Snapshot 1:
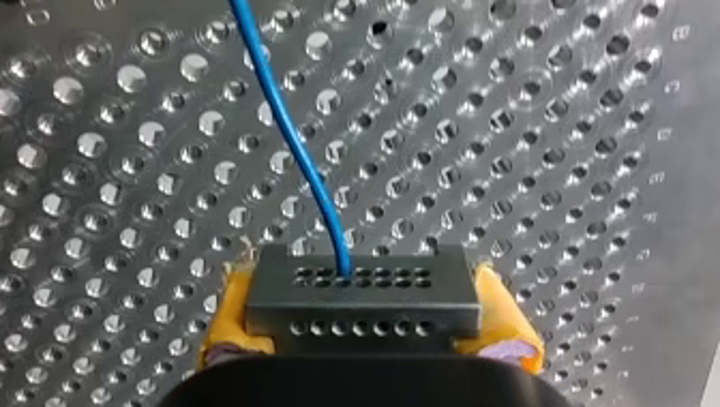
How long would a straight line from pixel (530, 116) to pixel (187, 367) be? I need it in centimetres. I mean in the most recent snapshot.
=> approx 17.9 centimetres
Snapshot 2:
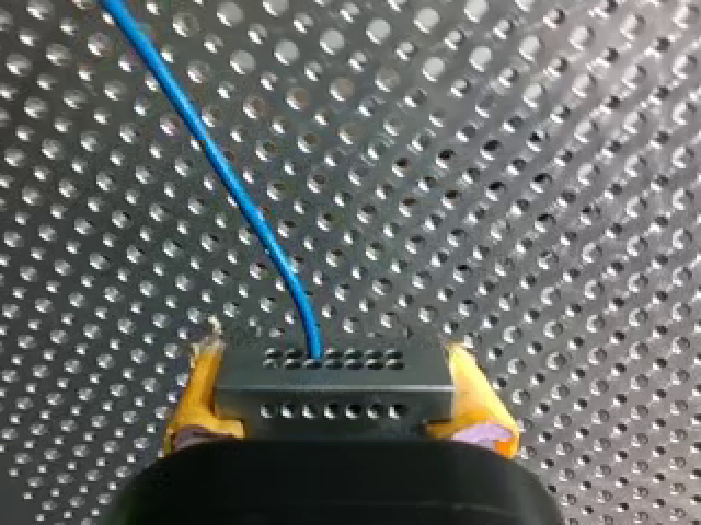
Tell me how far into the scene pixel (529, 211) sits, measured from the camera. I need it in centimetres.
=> It's roughly 31.3 centimetres from the lens.
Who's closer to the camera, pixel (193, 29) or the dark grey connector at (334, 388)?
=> The dark grey connector at (334, 388) is closer to the camera.
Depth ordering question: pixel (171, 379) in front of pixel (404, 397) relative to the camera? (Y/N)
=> N
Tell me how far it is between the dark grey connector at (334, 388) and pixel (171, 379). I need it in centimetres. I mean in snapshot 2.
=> Just about 27.7 centimetres.
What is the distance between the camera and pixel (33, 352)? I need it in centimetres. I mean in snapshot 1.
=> 26.4 centimetres or so.
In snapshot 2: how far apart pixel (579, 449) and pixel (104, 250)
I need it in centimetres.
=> Just about 28.1 centimetres.
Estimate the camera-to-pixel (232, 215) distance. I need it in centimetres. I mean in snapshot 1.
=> The depth is 24.0 centimetres.
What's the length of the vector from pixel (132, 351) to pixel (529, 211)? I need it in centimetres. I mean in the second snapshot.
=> Close to 22.2 centimetres.
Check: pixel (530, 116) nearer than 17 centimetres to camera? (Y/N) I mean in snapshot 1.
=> N
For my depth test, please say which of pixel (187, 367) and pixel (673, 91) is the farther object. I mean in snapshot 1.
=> Probably pixel (187, 367).
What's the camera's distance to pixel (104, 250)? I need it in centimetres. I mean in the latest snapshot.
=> Close to 33.3 centimetres.
